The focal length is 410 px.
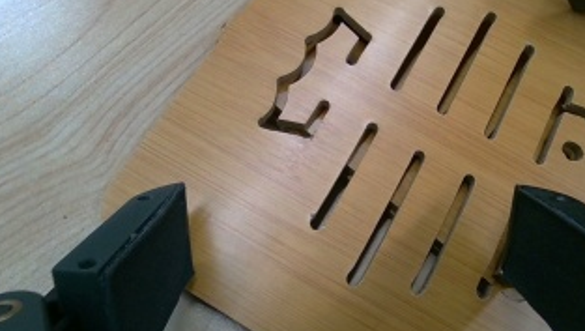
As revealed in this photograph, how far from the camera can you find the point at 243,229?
105 mm

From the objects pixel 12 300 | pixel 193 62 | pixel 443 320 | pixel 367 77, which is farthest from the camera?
pixel 193 62

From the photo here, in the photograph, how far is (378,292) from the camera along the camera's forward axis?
9.1 centimetres

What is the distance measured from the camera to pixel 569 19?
4.57 inches

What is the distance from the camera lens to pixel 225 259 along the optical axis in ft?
0.336

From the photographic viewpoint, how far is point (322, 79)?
0.107 m

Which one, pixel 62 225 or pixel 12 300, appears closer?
pixel 12 300

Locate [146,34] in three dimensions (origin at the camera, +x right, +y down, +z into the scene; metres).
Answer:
(-0.048, -0.043, 0.138)

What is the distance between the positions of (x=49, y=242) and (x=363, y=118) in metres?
0.087

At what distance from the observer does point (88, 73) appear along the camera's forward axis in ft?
0.426

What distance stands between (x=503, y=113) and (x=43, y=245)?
0.408 ft

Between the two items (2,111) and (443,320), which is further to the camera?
(2,111)

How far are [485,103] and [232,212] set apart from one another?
0.072m

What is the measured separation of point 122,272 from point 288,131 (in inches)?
2.15

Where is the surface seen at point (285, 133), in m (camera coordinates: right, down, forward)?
(-0.002, -0.008, 0.101)

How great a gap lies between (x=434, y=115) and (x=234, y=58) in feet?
0.178

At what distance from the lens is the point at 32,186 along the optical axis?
11.3 cm

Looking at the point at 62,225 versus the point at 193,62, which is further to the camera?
the point at 193,62

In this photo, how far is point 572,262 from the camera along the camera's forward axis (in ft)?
0.223

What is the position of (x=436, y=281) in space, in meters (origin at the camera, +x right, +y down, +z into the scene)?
(0.032, 0.026, 0.089)

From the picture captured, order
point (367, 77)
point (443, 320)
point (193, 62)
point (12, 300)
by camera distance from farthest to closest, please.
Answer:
1. point (193, 62)
2. point (367, 77)
3. point (443, 320)
4. point (12, 300)

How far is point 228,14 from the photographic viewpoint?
145 millimetres

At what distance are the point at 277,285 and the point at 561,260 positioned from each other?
0.202 feet
